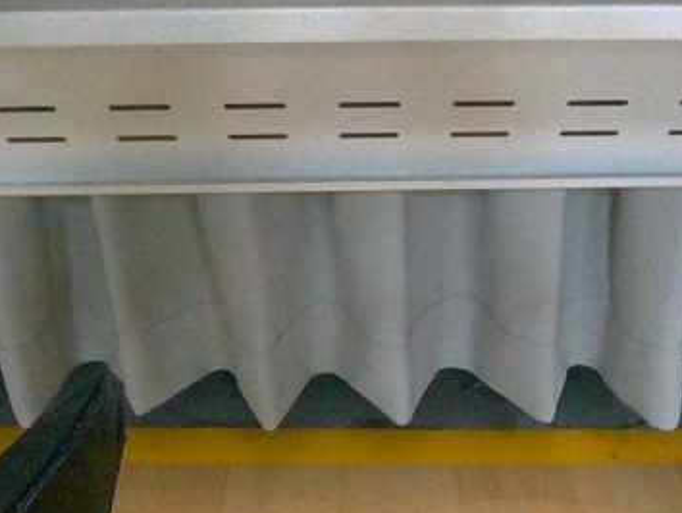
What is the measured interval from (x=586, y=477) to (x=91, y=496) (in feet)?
2.481

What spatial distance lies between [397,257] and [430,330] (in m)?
0.106

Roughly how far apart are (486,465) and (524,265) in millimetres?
209

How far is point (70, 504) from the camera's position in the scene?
8.4 cm

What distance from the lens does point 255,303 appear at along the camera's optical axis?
737 mm

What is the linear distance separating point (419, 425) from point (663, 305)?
270 millimetres

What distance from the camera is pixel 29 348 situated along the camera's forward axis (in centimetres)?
73.9

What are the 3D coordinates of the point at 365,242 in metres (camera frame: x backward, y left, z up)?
(-0.719, -0.022, 0.014)

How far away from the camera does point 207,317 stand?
789 mm

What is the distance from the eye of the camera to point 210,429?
805mm

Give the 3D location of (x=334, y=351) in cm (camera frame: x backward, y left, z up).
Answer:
(-77.6, 0.7, -9.4)

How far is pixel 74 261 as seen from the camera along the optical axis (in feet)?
2.524

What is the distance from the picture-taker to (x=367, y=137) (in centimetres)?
60.4

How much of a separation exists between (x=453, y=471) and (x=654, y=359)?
22.3cm

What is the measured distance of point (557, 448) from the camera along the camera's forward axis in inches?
31.15

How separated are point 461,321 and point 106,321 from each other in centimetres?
36.1

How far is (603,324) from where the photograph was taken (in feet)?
2.580

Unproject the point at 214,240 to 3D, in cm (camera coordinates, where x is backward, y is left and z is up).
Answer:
(-72.2, 11.9, 1.6)
